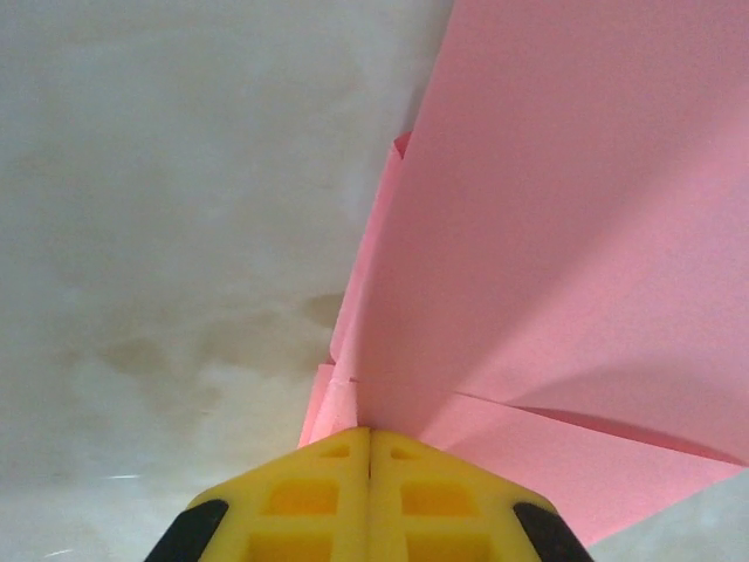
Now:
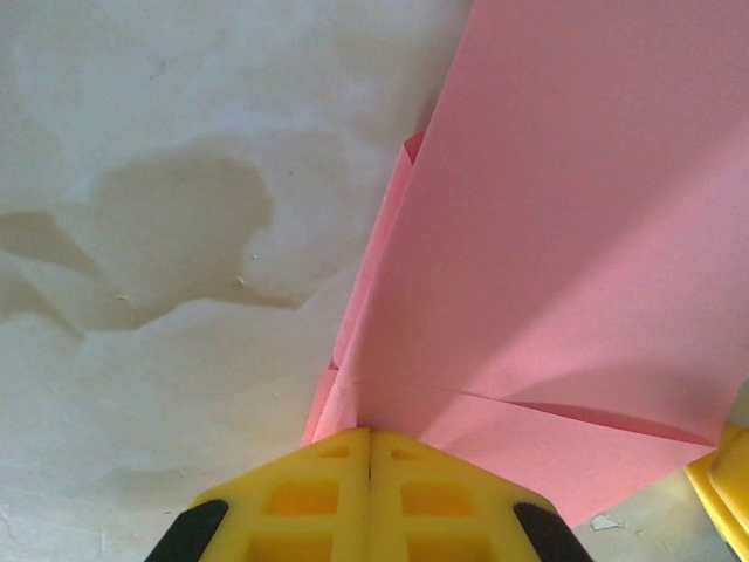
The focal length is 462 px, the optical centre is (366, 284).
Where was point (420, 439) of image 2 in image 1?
moved
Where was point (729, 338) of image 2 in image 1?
out of view
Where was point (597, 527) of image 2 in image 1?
out of view
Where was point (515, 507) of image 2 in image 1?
on the gripper
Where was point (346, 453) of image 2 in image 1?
on the gripper
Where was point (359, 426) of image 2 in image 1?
moved
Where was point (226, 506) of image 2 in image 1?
on the gripper
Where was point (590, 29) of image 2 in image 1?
out of view
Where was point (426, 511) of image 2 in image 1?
on the gripper
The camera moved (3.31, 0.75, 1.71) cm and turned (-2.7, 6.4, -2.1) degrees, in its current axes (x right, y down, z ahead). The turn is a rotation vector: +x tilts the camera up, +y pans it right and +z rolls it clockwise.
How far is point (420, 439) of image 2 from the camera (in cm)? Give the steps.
Match in image 1: it moved, so can't triangulate
Depth ≈ 9.4 cm
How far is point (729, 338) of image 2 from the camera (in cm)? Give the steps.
Match in image 1: out of view, so can't triangulate
Depth ≈ 10.1 cm
